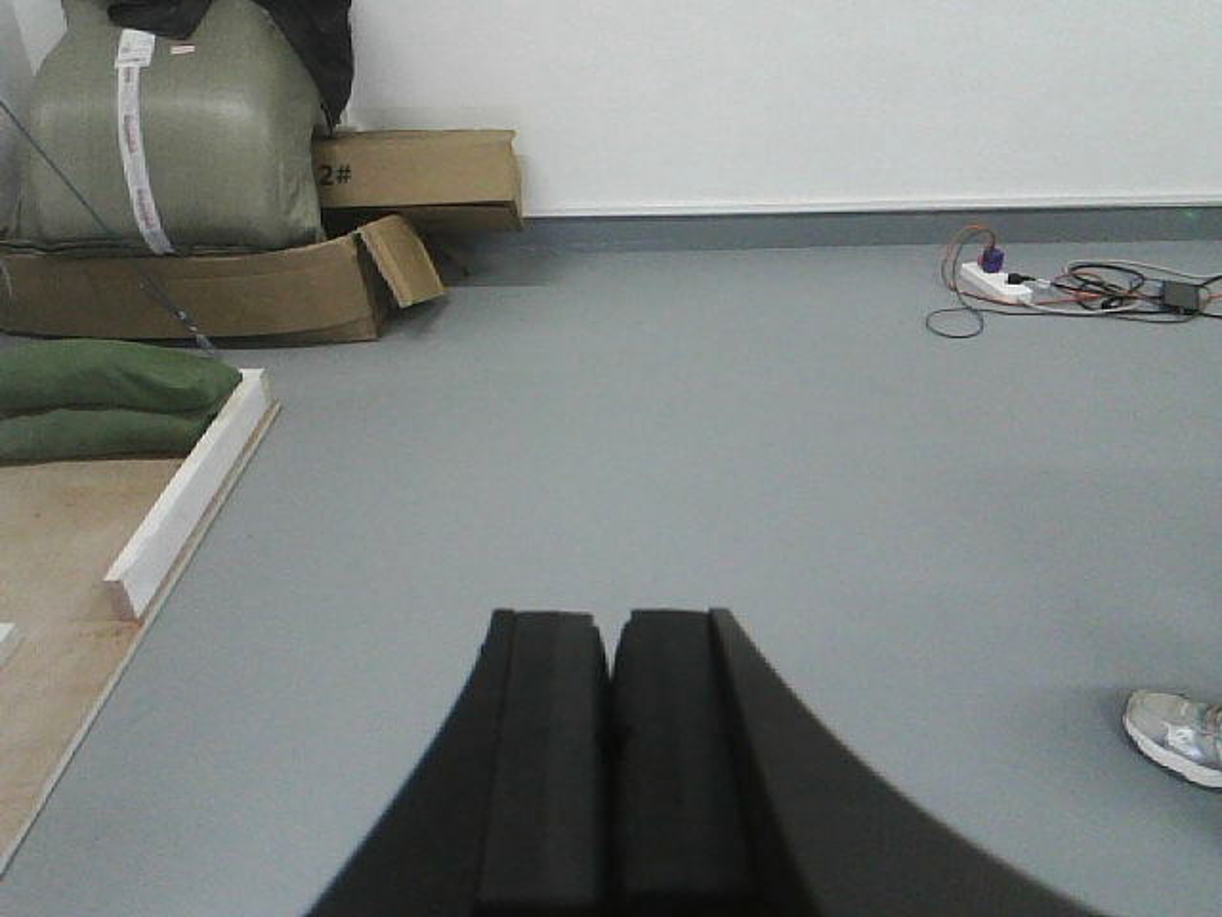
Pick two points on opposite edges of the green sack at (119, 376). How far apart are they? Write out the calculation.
Physical span ≈ 12.6 cm
Edges: (119, 342), (120, 407)
Span in the image = √((120 − 119)² + (407 − 342)²) = 65 px
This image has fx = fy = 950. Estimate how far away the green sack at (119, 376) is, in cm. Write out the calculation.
Distance from the camera = focal length × physical span / span in the image = 950 × 12.6 / 65 = 184.2 cm
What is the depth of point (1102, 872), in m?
1.073
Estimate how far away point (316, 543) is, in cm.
160.7
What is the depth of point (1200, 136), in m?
2.560
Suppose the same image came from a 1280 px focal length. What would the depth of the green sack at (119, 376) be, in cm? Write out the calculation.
Distance from the camera = focal length × physical span / span in the image = 1280 × 12.6 / 65 = 248.1 cm
